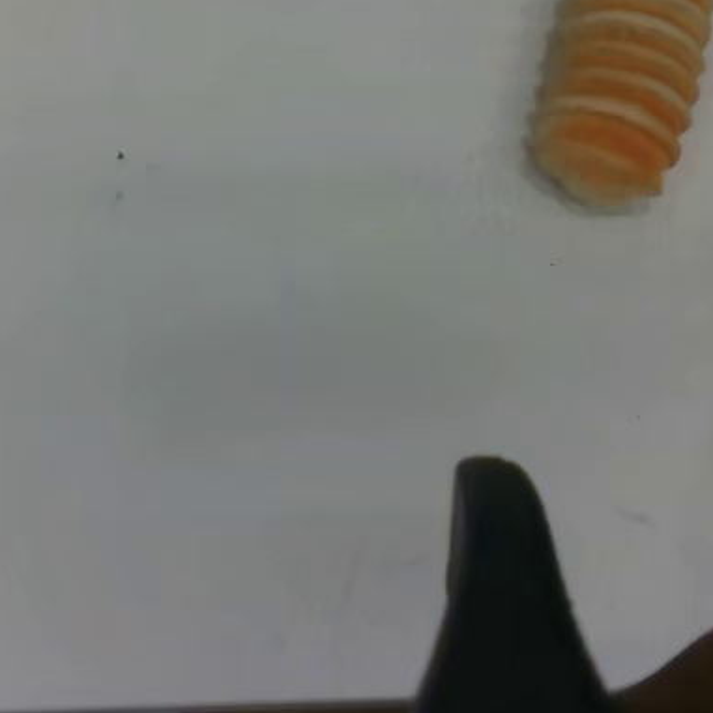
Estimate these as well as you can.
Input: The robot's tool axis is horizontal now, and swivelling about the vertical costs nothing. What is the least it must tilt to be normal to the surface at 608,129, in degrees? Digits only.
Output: 71
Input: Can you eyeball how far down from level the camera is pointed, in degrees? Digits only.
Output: 67
